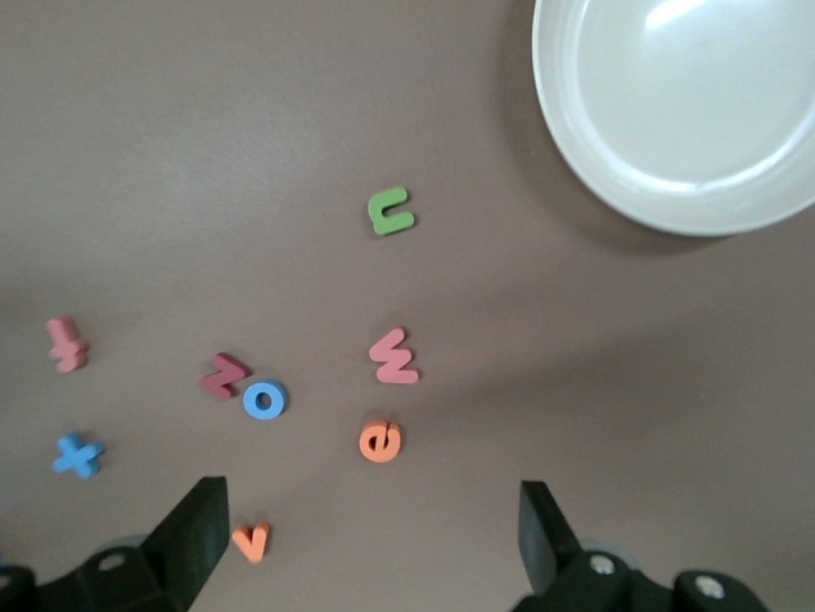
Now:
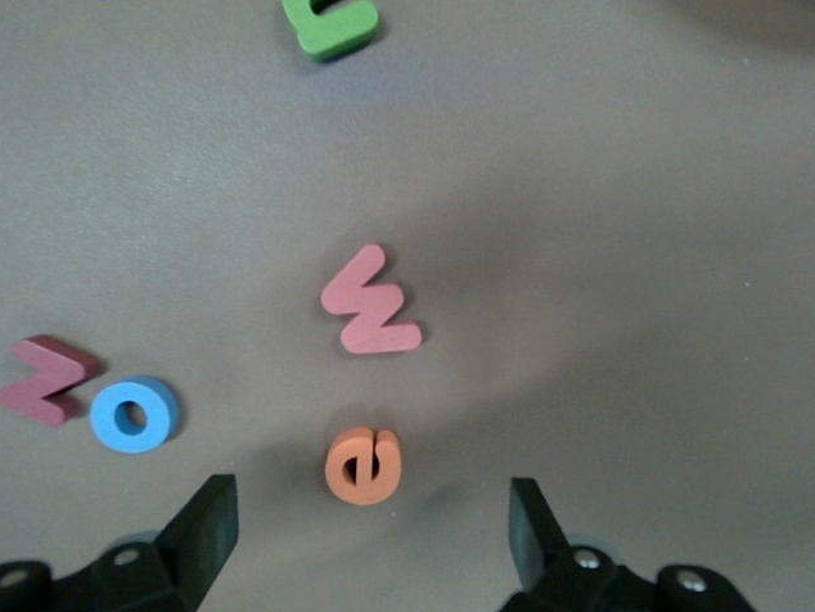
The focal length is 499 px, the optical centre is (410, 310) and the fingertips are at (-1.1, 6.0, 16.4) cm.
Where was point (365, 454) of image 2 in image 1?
[381, 435]
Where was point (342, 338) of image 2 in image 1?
[377, 374]
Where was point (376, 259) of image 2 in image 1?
[399, 335]
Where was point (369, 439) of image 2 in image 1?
[384, 427]
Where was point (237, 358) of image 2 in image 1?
[320, 376]
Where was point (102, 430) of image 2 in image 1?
[248, 405]
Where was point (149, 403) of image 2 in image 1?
[274, 394]
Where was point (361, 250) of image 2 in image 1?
[393, 329]
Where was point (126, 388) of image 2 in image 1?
[263, 386]
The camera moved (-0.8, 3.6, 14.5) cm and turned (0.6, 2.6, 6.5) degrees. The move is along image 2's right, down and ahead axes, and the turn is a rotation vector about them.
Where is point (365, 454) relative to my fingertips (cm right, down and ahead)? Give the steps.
Same point in image 1: (381, 435)
Lens distortion: small, but there's too little parallax to triangulate reliably
Depth by eye ≈ 16.5 cm
Right of the camera = (x − centre x) × depth / focal length = (365 − 410) × 16.5 / 499 = -1.5 cm
Down from the camera = (y − centre y) × depth / focal length = (454 − 310) × 16.5 / 499 = 4.8 cm
Offset = (right, down, depth) − fingertips = (-1.5, 4.8, 16.5) − (-1.1, 6.0, 16.4) = (-0.4, -1.2, 0.1) cm
If I closed now, would that point be between the fingertips? maybe
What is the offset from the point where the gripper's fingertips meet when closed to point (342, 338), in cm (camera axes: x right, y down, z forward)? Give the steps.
Same point in image 1: (377, 374)
Lens distortion: small
With the camera's turn undone = (377, 374) rotated by (-0.6, -2.6, -6.5) degrees = (362, 384)
Parallax in y = 384 − 338 = 46 px
Pixels from centre = 384 − 310 = 74 px
Depth = (focal length × move down − pixels from centre × move ahead) / parallax = (499 × 3.6 − 74 × 14.5) / 46 = (1796.4 − 1073) / 46 = 723.4 / 46 = 15.7 cm
Right of the camera = (x − centre x) × depth / focal length = (342 − 410) × 15.7 / 499 = -2.1 cm
Down from the camera = (y − centre y) × depth / focal length = (338 − 310) × 15.7 / 499 = 0.9 cm
Offset = (right, down, depth) − fingertips = (-2.1, 0.9, 15.7) − (-1.1, 6.0, 16.4) = (-1.0, -5.1, -0.7) cm
If I closed now, would that point be between the fingertips? no
